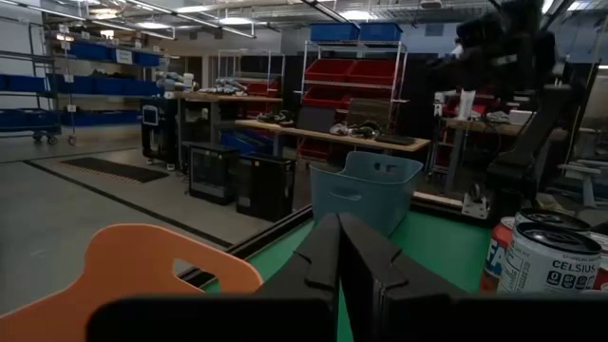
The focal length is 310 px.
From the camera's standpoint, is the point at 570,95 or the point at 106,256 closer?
the point at 106,256

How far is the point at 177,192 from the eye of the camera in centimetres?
314.2

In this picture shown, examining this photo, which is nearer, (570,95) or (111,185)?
(570,95)

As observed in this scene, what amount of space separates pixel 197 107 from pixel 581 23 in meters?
4.707

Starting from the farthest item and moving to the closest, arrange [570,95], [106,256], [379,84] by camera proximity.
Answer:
[379,84] → [570,95] → [106,256]

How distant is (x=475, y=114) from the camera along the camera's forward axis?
2.533 m

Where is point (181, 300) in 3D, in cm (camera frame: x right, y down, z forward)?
(-1.4, 1.5, 3.5)

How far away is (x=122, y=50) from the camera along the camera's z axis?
4375 mm

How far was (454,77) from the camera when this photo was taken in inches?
18.57

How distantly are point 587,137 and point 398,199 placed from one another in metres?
3.865

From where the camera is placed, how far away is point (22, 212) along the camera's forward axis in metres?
2.407

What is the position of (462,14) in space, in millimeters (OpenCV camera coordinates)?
(2123, -2171, 4148)

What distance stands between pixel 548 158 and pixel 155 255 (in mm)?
3215

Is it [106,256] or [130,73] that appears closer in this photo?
[106,256]

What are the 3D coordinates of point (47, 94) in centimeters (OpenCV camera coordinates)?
(-343.4, -106.0, 404.8)

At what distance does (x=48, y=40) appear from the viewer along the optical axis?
4.060 meters

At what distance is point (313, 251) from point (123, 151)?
16.946 feet

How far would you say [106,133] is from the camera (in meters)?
4.924

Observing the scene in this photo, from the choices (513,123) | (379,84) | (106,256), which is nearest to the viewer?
(106,256)

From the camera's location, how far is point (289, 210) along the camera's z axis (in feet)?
9.084

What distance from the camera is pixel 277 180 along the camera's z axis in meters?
2.629

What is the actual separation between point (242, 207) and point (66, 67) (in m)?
3.319

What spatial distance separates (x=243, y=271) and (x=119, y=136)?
5614 millimetres
